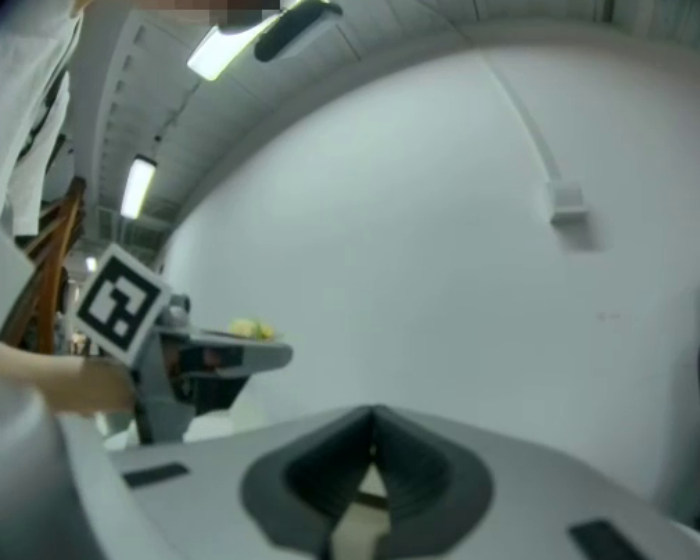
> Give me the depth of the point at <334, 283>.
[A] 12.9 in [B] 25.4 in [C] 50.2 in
B
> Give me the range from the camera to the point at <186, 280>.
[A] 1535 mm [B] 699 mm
A
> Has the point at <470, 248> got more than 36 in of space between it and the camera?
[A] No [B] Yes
A
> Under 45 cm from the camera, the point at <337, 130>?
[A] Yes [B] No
B
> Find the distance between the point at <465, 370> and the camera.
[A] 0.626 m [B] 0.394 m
B
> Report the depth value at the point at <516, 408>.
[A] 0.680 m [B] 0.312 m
B
